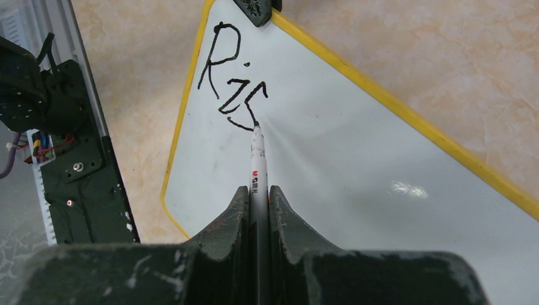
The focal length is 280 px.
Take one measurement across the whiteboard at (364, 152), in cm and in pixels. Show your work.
Real span ≈ 23.4 cm
Edges: (179, 112), (512, 184)
Span in the image = √((512 - 179)² + (184 - 112)²) = 341 px
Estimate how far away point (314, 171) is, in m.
0.19
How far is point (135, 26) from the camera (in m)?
0.45
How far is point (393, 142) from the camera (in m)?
0.15
